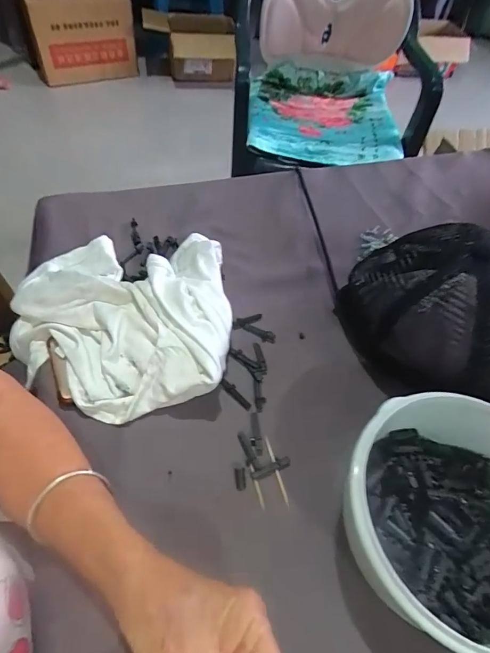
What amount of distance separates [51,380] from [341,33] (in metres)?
0.991

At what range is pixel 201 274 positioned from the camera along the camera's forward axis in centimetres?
40.8

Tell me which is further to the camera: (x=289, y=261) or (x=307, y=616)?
(x=289, y=261)

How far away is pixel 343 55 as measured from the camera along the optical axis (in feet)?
3.210

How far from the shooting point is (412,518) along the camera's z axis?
28.1 centimetres

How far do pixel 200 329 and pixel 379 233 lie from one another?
0.294 metres

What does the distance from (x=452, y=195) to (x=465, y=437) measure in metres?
0.403

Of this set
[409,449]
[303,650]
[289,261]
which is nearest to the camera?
[303,650]

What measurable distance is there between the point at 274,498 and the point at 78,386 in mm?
198

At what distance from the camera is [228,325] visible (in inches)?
15.27

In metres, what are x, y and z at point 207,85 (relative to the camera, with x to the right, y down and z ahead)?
(-0.161, -1.034, 1.718)

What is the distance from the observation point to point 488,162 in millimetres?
603

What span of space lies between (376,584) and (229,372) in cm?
20.6

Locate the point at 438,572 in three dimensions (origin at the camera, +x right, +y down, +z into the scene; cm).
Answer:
(12.1, 15.5, 25.2)

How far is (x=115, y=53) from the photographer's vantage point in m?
1.576

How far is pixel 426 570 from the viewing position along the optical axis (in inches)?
9.80

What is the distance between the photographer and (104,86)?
1.775 m

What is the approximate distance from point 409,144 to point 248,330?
2.515ft

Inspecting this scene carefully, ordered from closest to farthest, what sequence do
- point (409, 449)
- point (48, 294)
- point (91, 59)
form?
point (409, 449), point (48, 294), point (91, 59)

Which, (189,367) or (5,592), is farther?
(189,367)

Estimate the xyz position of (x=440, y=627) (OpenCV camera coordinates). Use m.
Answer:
(0.110, 0.169, 0.225)

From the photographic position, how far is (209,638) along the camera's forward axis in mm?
218

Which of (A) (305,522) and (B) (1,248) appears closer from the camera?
(A) (305,522)
